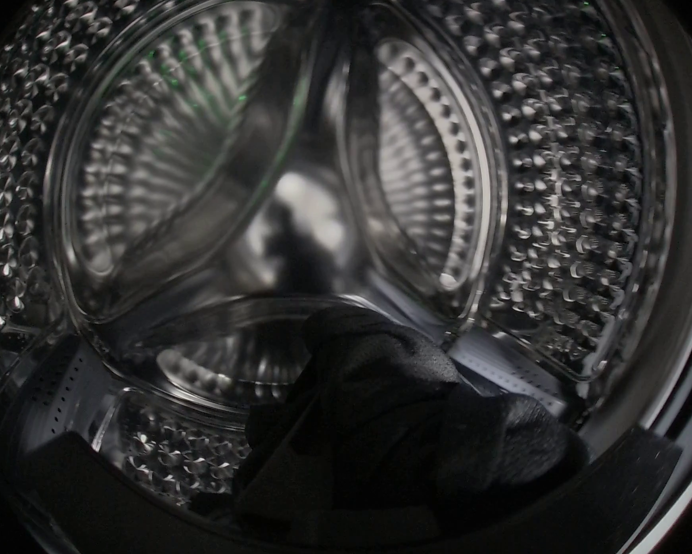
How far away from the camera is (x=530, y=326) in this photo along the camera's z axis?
18.8 centimetres

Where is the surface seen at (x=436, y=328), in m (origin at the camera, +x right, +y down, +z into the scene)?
(0.119, 0.069, 0.255)

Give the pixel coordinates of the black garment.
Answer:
(397, 424)

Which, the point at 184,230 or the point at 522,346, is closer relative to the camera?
the point at 184,230

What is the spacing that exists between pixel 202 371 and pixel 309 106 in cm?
26.9

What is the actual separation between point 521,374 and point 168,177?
1.159ft

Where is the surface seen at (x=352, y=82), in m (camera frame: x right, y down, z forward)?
(0.004, -0.143, 0.115)

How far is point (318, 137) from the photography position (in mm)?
126

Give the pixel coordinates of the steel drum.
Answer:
[570, 164]

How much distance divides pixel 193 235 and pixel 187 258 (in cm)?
1.9

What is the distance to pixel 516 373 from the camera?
16.3cm

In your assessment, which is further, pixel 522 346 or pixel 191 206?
pixel 522 346

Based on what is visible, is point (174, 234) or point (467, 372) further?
point (467, 372)

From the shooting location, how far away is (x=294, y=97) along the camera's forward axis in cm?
10.9

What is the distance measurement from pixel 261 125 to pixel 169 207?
0.086 m

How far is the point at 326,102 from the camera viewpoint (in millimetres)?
116

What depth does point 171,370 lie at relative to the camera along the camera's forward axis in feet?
0.570

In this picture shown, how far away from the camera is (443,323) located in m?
0.258

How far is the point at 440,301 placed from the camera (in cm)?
24.7
